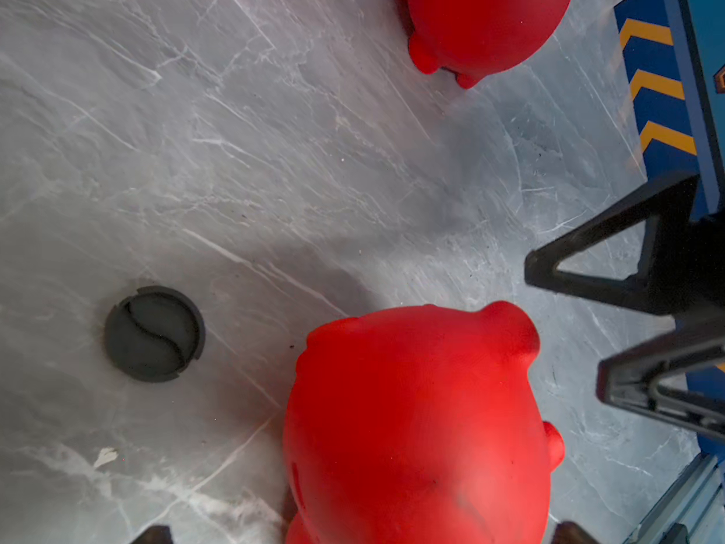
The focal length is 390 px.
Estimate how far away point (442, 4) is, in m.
0.24
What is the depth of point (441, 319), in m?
0.14
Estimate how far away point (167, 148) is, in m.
0.17
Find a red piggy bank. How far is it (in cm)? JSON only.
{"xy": [422, 449], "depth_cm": 11.9}
